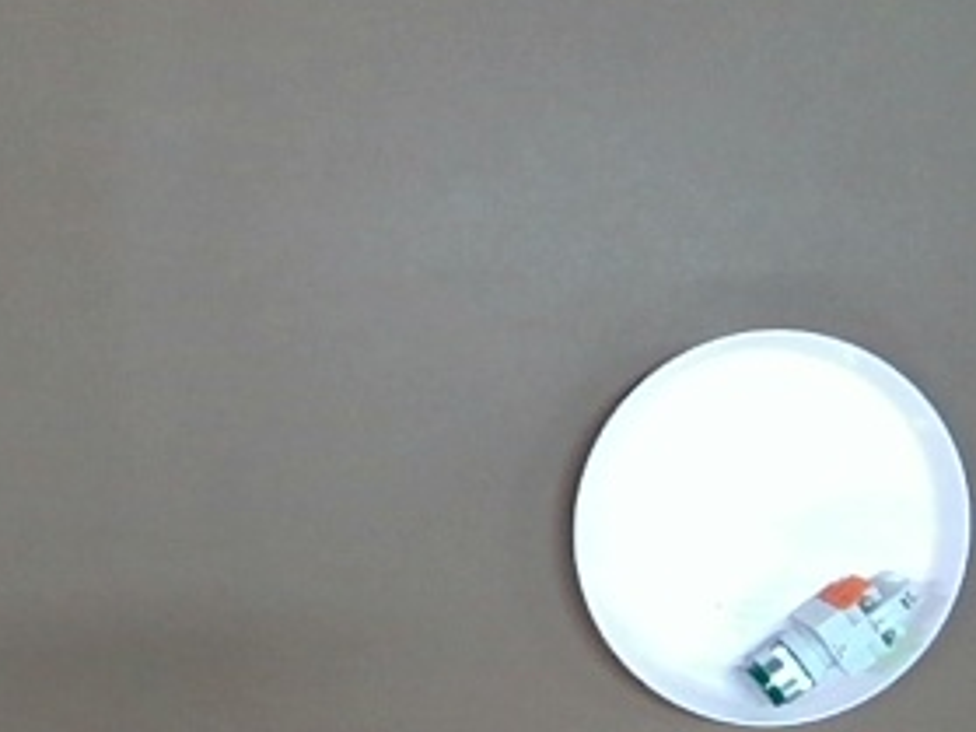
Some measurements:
Verify: width of the white plate seen at (774, 467) > 10 cm? True or false? -> True.
The white plate seen at (774, 467) is how far from the camera? Use a full sentence. -> The white plate seen at (774, 467) sits 63.7 cm from the camera.
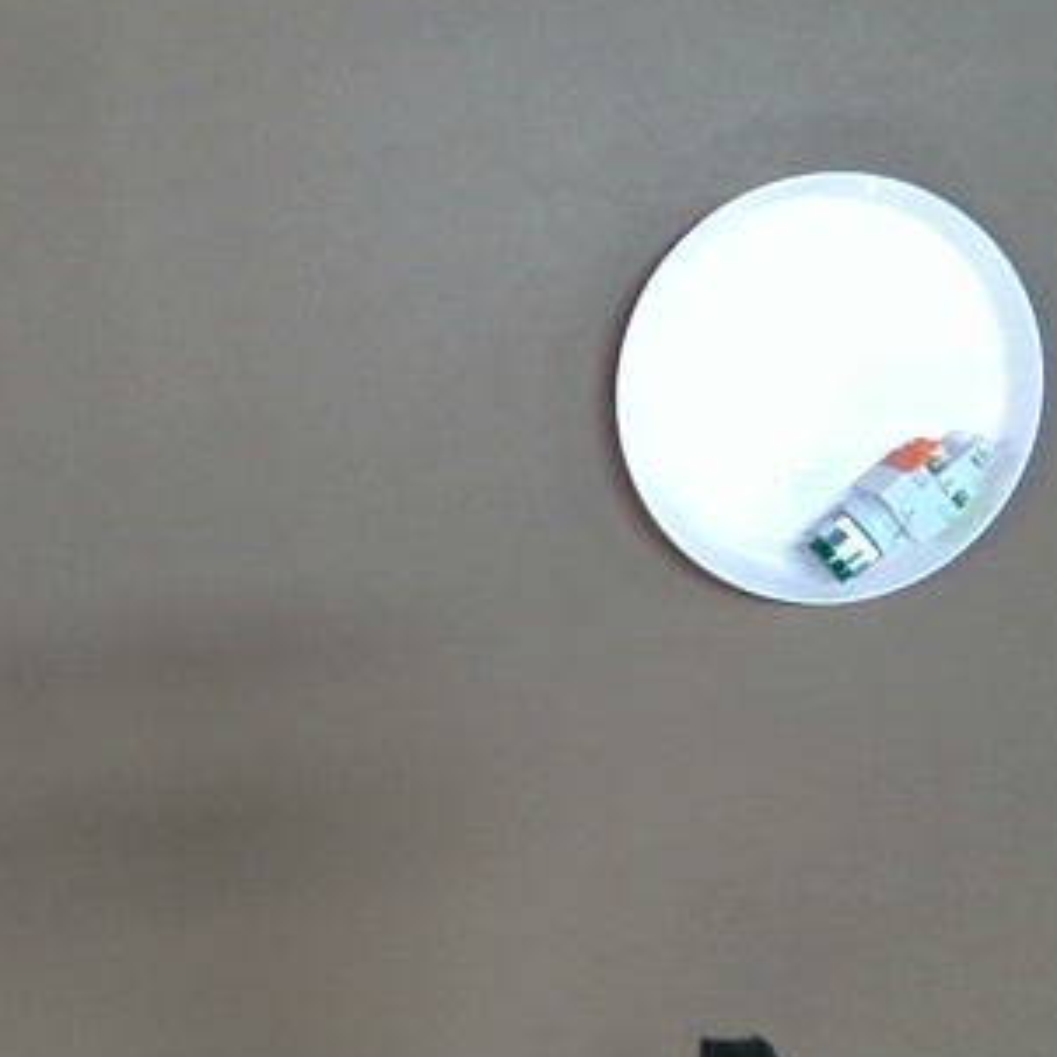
The white plate seen at (838, 316) is how far from the camera? Use a full sentence. -> The white plate seen at (838, 316) sits 58.8 cm from the camera.
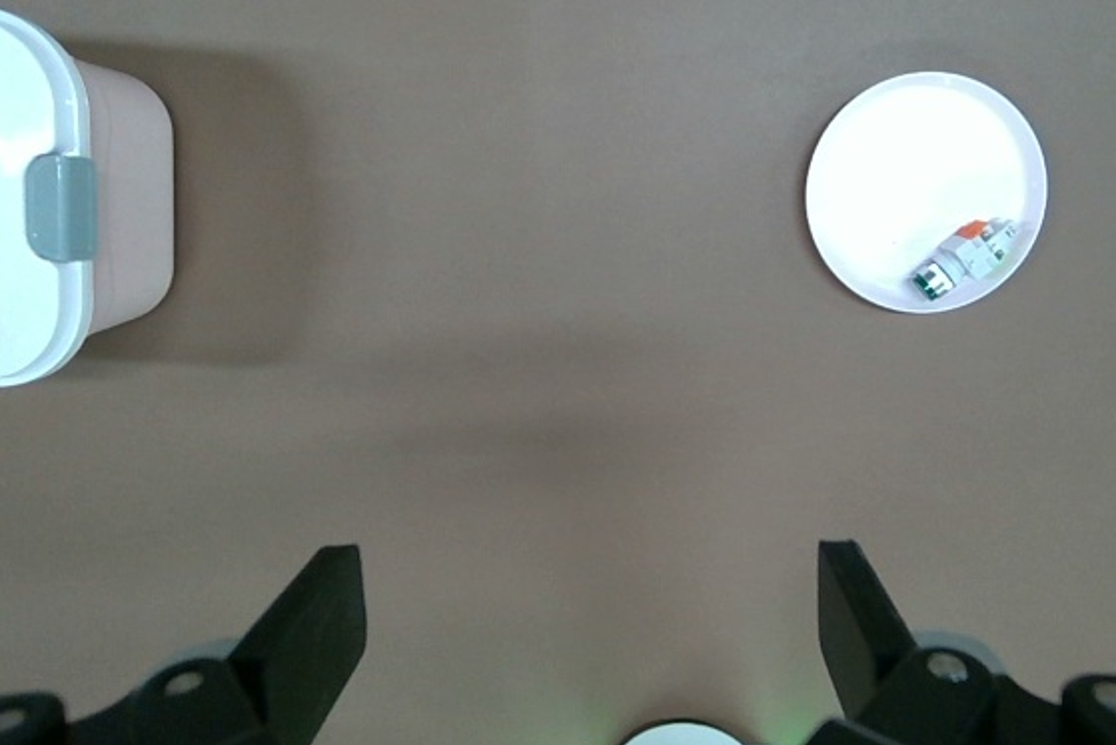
The white plate seen at (927, 154) is how far from the camera? Use a full sentence. -> The white plate seen at (927, 154) sits 60.1 cm from the camera.
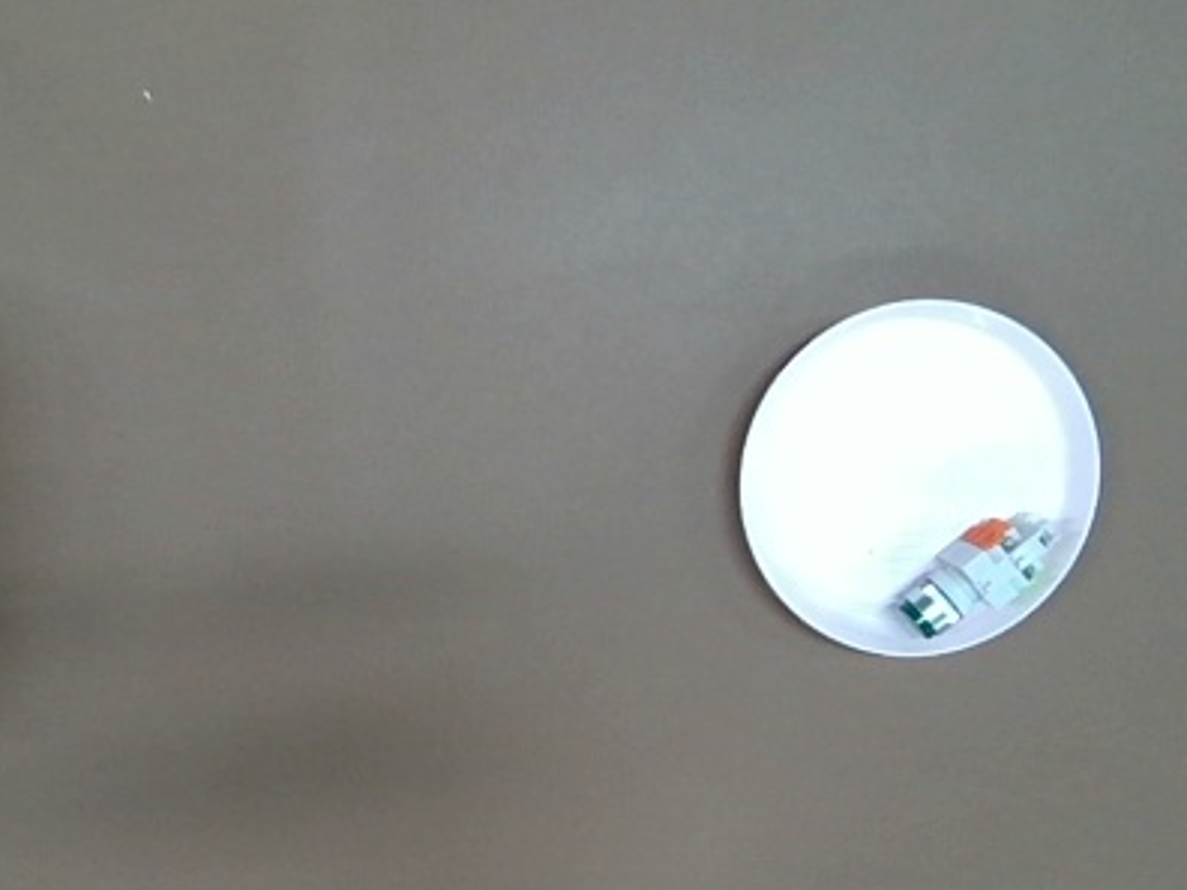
The white plate seen at (927, 418) is how far from the camera? Use a full sentence. -> The white plate seen at (927, 418) sits 60.2 cm from the camera.
